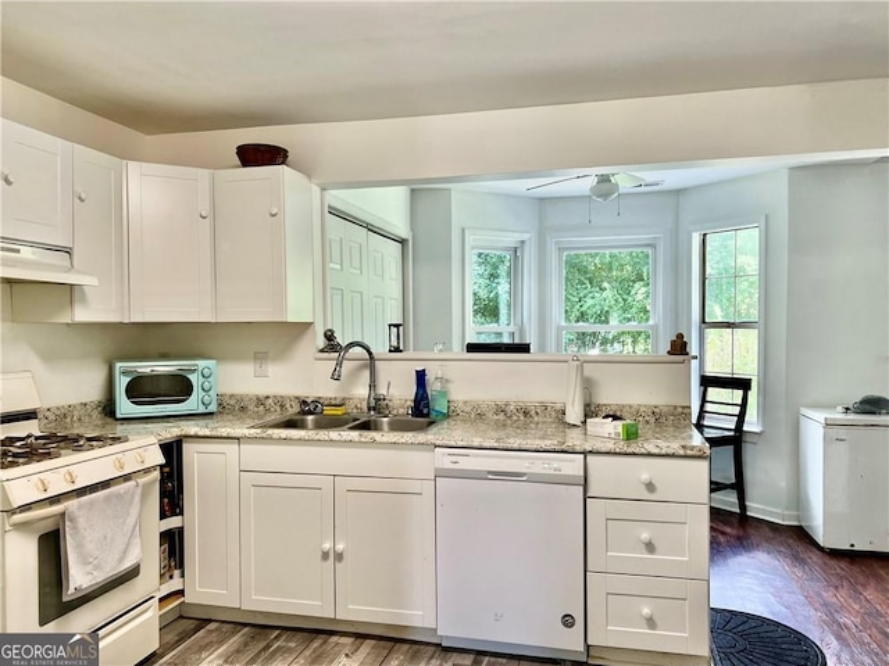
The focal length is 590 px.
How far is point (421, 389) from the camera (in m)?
2.838
